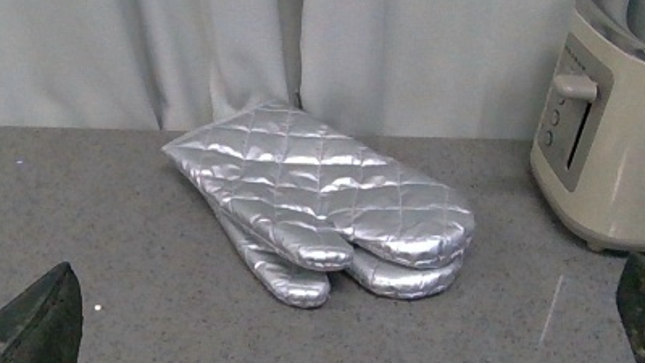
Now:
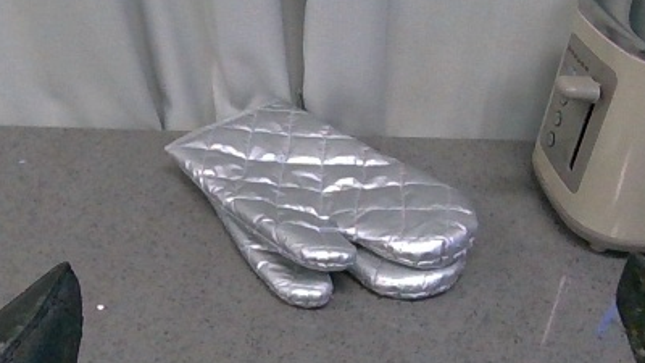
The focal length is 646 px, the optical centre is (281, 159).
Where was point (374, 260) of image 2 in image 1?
[372, 260]
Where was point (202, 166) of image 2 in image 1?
[199, 166]
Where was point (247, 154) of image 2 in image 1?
[244, 154]
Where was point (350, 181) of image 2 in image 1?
[348, 181]
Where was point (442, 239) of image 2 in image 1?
[439, 239]
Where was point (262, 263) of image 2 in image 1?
[259, 263]
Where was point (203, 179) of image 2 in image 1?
[201, 179]
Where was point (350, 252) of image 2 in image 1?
[347, 252]
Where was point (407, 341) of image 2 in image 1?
[404, 341]
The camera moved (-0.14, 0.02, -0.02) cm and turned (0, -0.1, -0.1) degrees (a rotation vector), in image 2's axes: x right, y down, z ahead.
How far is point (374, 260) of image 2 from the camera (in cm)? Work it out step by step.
Same point in image 1: (372, 260)
Lens distortion: small
Corrected for the turn = (372, 260) rotated by (0, 0.1, 0.1) degrees = (373, 260)
Disparity in x = 373 - 374 = -1 px, too small to triangulate
Depth by eye ≈ 49.2 cm
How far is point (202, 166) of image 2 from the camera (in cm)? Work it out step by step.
Same point in image 1: (199, 166)
Lens distortion: small
Corrected for the turn = (199, 166) rotated by (0, 0.1, 0.1) degrees = (200, 166)
Disparity in x = 200 - 202 = -2 px, too small to triangulate
Depth by eye ≈ 57.4 cm
